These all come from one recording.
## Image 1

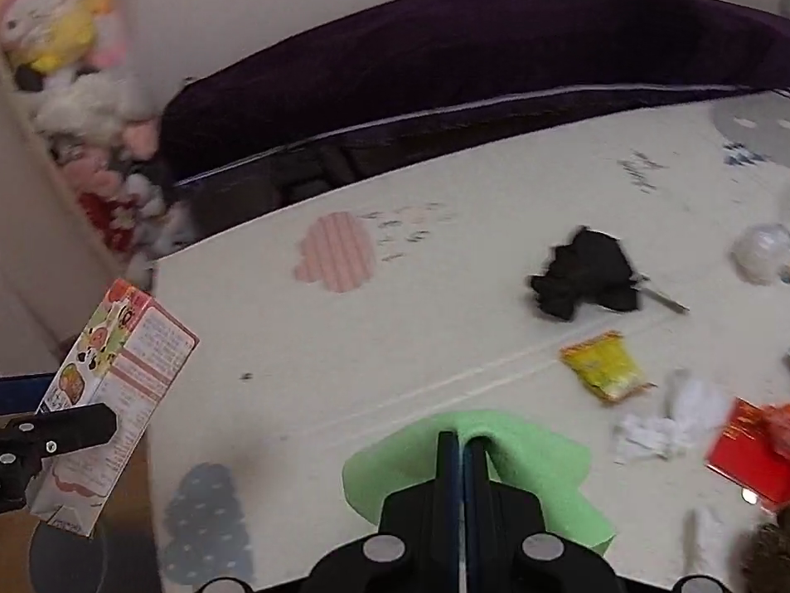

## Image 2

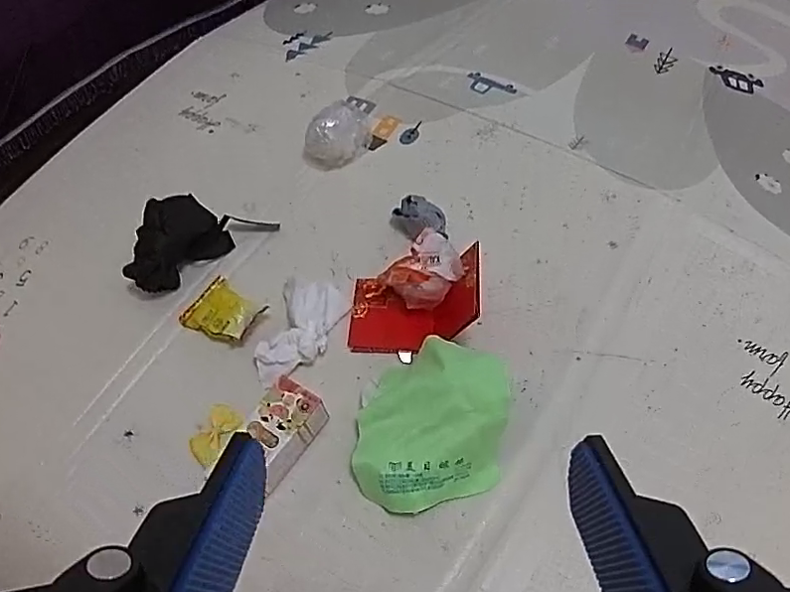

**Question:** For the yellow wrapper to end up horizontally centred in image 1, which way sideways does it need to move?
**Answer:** Left

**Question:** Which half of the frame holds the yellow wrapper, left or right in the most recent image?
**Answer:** Left

